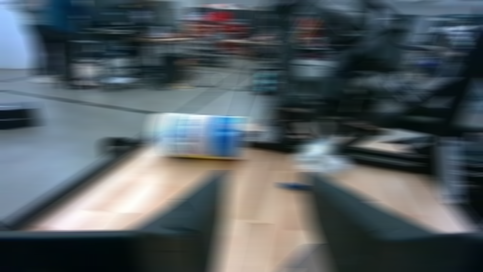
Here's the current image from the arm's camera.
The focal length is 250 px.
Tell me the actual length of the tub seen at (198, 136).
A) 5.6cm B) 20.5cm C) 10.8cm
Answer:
B) 20.5cm
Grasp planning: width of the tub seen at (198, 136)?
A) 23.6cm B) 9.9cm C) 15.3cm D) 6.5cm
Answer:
B) 9.9cm
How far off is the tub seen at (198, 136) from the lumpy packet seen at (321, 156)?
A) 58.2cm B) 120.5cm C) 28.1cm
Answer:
C) 28.1cm
